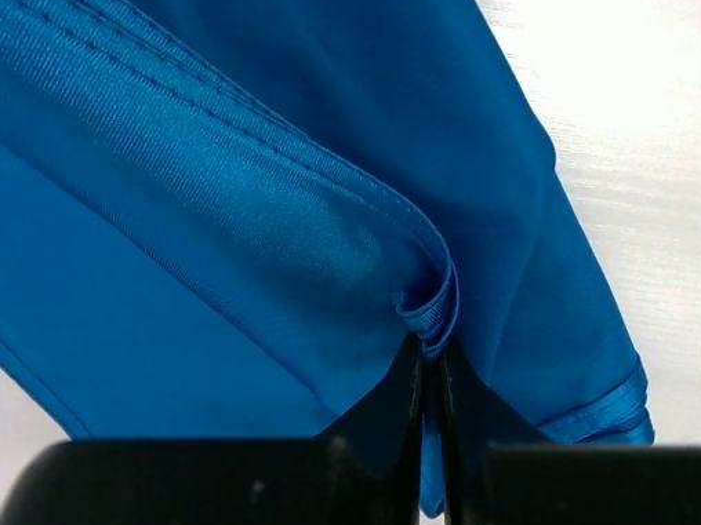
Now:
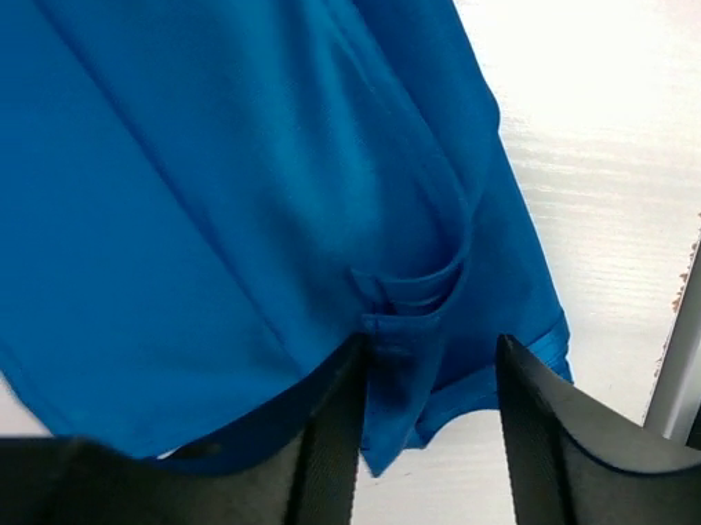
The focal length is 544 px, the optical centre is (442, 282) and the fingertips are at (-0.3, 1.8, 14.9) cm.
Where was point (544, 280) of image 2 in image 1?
[617, 329]
